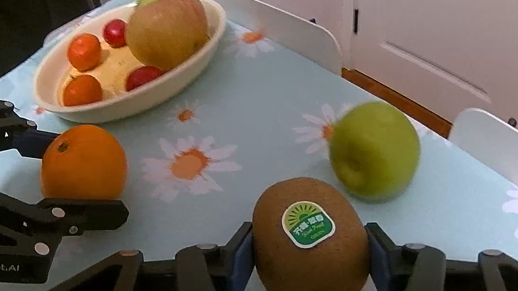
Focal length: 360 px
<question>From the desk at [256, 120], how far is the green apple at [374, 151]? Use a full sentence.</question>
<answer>Between the desk and the green apple, the distance is 10.8 centimeters.</answer>
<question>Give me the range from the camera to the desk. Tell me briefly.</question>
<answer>Measured from the camera, the desk is 25.4 centimeters away.</answer>
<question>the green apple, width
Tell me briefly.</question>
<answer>The green apple measures 5.0 centimeters across.</answer>
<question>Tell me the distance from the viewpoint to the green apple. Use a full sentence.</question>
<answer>Seen from the camera, the green apple lies at a depth of 17.5 centimeters.</answer>
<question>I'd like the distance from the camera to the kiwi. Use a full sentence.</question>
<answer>From the viewpoint of this photo, the kiwi is 11.7 centimeters away.</answer>
